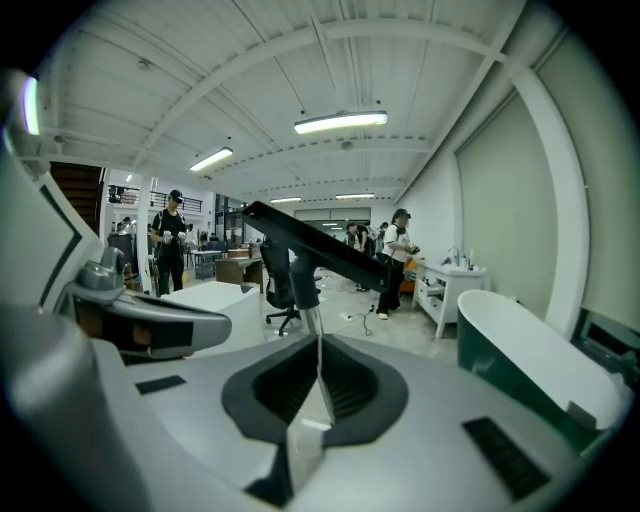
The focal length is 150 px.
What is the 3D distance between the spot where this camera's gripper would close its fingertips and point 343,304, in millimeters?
2462

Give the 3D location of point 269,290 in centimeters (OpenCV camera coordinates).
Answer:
(-56.9, 36.3, 158.7)

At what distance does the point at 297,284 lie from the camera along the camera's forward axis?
222mm

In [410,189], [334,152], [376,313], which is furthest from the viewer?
[410,189]

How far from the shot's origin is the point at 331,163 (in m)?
3.218

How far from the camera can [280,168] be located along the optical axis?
3374 mm

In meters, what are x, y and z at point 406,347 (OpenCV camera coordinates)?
(0.861, 0.912, 1.277)

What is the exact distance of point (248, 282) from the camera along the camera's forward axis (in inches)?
103.13

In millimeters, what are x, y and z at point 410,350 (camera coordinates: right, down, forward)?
(877, 917, 1220)

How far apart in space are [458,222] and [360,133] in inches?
83.94

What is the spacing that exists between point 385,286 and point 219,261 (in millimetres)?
2516

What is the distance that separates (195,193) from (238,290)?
5.146 meters

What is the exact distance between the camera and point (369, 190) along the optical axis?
4.247 meters

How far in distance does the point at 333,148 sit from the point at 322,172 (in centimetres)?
133.5

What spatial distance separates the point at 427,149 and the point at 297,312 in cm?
335.8

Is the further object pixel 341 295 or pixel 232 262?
pixel 341 295

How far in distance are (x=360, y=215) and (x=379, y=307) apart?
10.433ft

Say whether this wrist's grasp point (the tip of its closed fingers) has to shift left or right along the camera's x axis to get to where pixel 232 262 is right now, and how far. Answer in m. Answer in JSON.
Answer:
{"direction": "left", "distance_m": 1.332}

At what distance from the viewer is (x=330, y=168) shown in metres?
3.465

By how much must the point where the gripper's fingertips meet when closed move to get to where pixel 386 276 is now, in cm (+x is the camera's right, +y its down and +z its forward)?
(11.6, -2.1, 13.4)

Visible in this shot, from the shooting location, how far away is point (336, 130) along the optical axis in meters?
2.050

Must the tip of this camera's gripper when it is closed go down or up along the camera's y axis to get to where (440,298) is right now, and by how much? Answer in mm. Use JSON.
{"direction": "down", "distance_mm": 418}

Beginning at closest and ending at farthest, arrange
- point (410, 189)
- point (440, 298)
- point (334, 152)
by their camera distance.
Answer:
point (440, 298) < point (334, 152) < point (410, 189)

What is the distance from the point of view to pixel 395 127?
1.818m

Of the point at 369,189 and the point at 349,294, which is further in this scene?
the point at 369,189

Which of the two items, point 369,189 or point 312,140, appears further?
point 369,189

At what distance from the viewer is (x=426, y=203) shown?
2737 mm
